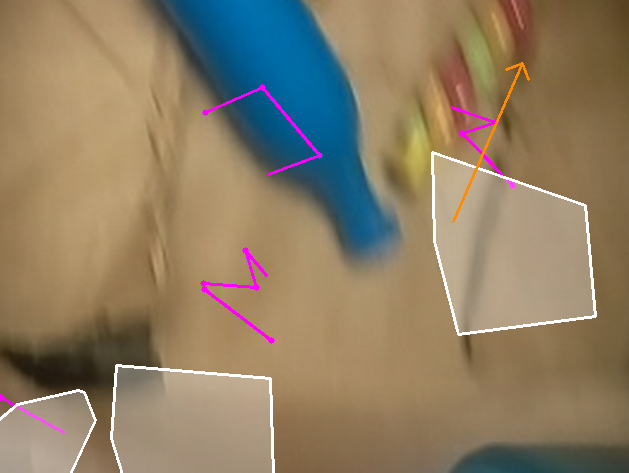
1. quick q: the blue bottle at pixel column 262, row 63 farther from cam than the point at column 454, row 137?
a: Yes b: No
b
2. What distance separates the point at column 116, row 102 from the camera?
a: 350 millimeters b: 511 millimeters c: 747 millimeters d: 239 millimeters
d
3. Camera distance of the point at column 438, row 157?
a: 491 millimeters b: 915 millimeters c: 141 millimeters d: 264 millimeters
d
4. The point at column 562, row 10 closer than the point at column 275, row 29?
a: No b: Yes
a
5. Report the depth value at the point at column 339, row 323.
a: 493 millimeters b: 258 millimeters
b
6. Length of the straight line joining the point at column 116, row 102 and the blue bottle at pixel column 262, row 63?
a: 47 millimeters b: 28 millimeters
a
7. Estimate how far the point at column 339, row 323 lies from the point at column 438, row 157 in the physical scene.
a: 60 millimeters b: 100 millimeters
a
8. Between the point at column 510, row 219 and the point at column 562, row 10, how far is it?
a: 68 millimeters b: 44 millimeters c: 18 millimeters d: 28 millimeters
a
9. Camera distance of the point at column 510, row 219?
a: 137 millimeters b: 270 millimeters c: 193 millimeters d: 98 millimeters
b
